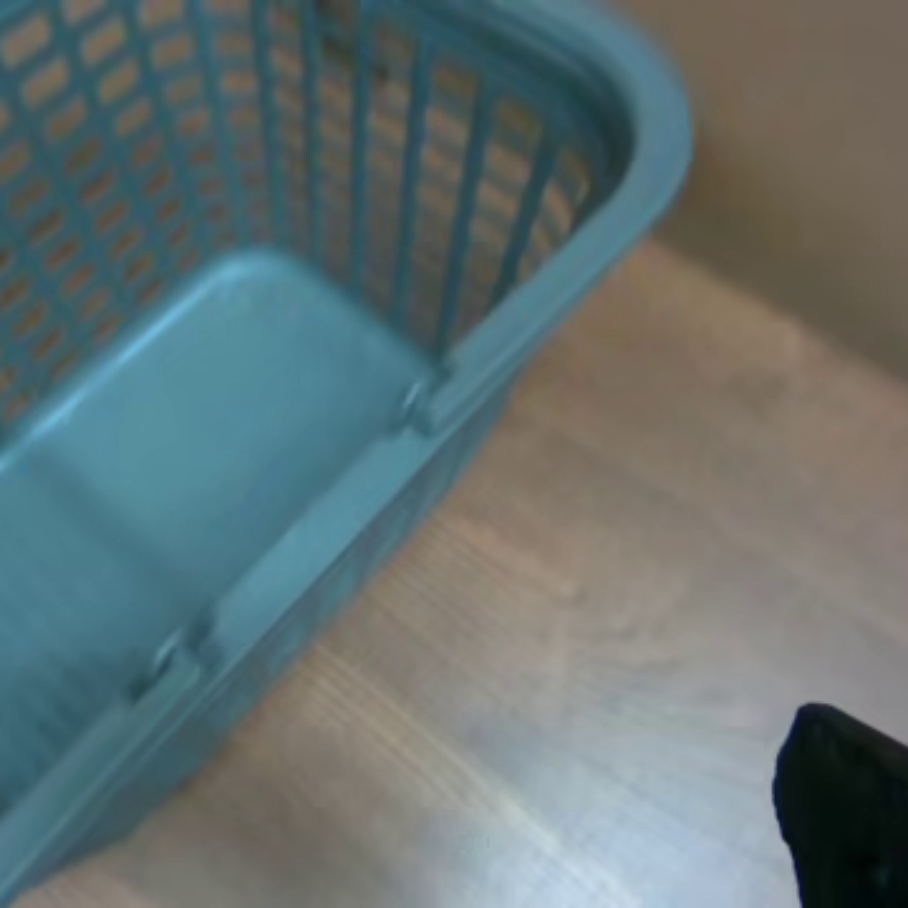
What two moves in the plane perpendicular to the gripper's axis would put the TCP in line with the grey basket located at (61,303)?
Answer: left: 7.1 inches, down: 2.4 inches
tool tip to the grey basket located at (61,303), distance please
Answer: 17.7 inches
